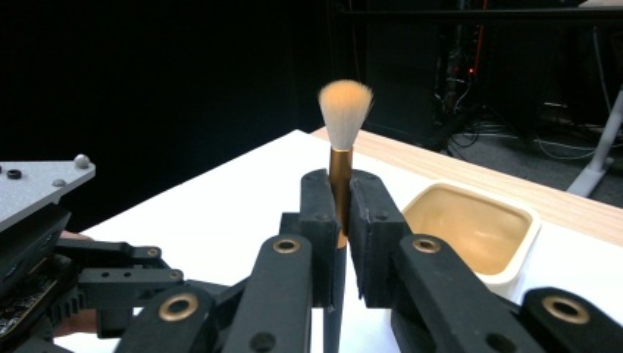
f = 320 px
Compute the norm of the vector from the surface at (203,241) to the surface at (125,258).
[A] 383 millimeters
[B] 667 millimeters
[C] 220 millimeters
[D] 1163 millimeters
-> C
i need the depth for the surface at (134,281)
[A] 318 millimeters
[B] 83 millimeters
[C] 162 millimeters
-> C
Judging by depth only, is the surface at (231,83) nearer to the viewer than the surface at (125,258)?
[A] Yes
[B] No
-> B
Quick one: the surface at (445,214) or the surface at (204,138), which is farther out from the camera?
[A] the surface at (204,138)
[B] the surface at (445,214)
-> A
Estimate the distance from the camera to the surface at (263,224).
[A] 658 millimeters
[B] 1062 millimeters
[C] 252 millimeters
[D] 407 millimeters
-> D
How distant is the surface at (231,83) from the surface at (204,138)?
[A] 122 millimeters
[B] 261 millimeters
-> B
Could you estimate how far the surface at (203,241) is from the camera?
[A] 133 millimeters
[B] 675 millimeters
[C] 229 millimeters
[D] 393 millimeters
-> D
